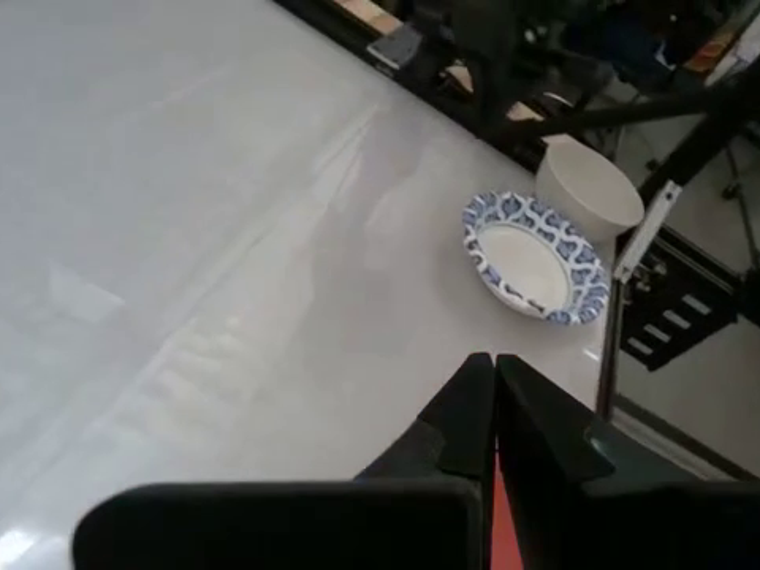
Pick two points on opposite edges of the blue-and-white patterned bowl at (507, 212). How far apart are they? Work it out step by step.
Physical size: about 18.8 cm
Edge pixels: (473, 199), (593, 319)
Size in pixels = sqrt((593 - 473)^2 + (319 - 199)^2) = 170 px
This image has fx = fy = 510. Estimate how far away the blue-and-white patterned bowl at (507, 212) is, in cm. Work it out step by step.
Distance from the camera = focal length * physical size / size in pixels = 510 * 18.8 / 170 = 56.4 cm
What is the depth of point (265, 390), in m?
0.380
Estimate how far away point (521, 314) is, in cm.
56.8
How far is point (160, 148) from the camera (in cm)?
46.7
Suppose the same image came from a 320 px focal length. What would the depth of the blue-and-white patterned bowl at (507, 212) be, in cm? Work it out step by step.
Distance from the camera = focal length * physical size / size in pixels = 320 * 18.8 / 170 = 35.4 cm
